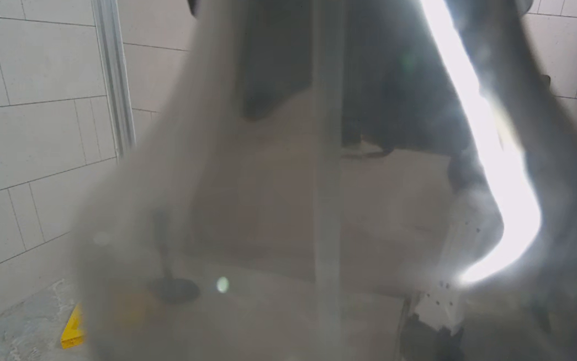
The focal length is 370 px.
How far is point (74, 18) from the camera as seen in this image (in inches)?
32.48

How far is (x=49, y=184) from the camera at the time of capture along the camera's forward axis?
0.822 m

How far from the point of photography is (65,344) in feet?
2.154

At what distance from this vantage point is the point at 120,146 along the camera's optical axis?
3.091ft

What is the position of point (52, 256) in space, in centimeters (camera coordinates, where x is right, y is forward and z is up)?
(-45.4, 83.8, -14.6)

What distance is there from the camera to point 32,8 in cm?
76.4

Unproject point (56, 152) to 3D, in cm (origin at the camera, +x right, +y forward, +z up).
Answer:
(-42.8, 82.2, 4.5)

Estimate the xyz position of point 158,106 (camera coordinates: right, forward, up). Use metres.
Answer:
(-0.280, 0.938, 0.150)

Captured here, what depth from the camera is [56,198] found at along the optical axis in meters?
0.835

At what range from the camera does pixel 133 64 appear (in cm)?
93.4

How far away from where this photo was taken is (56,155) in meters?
0.826

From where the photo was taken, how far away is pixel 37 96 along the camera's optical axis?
0.785 meters
